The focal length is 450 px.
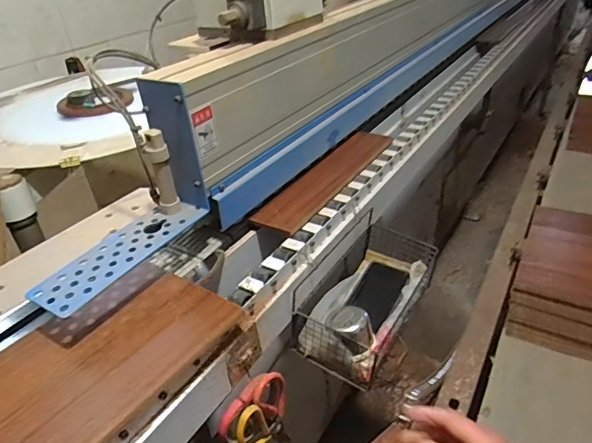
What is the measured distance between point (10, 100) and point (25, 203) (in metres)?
0.587

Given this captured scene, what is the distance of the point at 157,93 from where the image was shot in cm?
54.7

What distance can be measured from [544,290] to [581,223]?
1.292 ft

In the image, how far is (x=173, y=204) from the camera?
2.051 ft

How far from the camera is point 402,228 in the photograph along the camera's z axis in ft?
6.113

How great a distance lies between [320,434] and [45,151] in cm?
104.7

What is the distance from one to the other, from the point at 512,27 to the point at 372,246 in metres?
1.298

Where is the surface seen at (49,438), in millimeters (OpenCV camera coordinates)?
(-226, 199, 410)

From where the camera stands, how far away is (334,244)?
723mm

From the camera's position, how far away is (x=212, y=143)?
59.6cm

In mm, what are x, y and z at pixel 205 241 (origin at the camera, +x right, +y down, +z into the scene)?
(-135, 29, 671)

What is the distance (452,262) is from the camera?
2.148 metres

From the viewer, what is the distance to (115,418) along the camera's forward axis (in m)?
0.428

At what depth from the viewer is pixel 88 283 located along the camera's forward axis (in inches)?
20.15

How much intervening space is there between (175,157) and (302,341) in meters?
0.326

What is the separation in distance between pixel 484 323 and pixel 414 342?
103.8 cm

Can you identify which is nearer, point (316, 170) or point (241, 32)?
point (241, 32)

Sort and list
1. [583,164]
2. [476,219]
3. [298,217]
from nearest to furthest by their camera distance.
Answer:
[298,217], [583,164], [476,219]

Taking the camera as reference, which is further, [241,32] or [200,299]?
[241,32]

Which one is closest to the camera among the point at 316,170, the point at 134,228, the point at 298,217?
the point at 134,228

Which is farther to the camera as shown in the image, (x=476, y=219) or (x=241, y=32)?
(x=476, y=219)

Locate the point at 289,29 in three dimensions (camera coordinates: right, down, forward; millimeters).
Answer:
(-10, -319, 743)

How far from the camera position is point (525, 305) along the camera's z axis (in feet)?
2.444
